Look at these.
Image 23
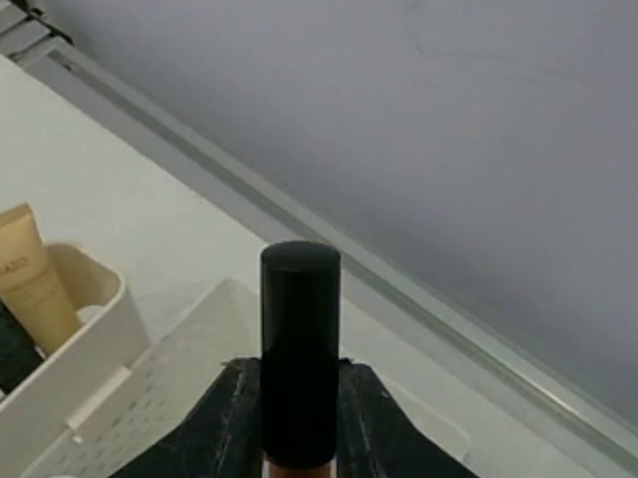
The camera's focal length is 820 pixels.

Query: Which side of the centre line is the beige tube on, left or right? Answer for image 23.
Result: left
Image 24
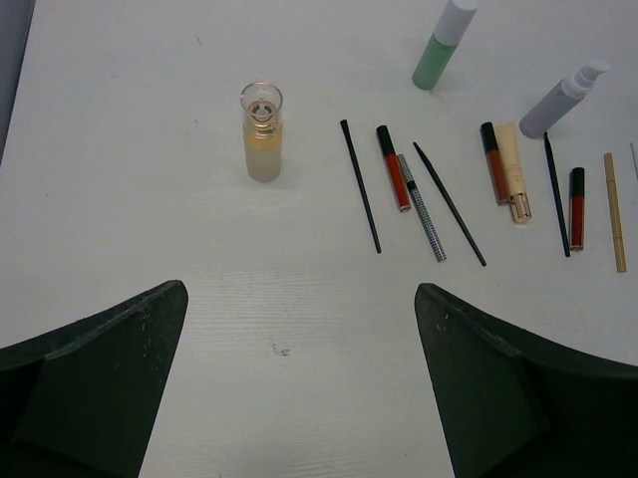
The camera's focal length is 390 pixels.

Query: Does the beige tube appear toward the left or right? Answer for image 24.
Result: right
